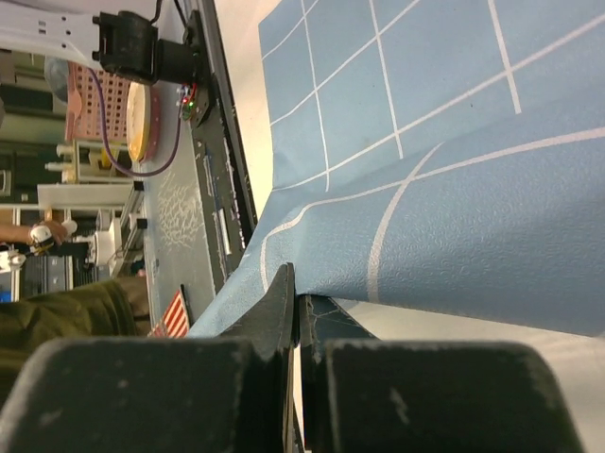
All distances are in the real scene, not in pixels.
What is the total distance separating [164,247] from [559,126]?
0.755m

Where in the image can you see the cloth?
(455, 189)

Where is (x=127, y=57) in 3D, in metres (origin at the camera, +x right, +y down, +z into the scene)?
(-0.248, -0.242, 0.517)

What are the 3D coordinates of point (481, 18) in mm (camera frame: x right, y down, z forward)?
(106, -124, 215)

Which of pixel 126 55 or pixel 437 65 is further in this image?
pixel 126 55

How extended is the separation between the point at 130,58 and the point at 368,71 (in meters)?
0.387

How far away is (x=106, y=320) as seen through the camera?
106.9 centimetres

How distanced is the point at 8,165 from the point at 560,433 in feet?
22.270

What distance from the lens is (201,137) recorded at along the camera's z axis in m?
0.599

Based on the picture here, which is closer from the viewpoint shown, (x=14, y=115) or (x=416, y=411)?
(x=416, y=411)

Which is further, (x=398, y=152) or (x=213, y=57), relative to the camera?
(x=213, y=57)

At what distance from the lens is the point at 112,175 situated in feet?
14.840

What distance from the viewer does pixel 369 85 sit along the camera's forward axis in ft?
0.981

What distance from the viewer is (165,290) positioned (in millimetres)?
787

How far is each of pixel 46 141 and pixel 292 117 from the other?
648.4 centimetres

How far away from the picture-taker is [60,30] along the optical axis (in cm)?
48.5

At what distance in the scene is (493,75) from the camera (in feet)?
0.694

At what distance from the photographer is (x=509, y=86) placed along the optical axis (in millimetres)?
204
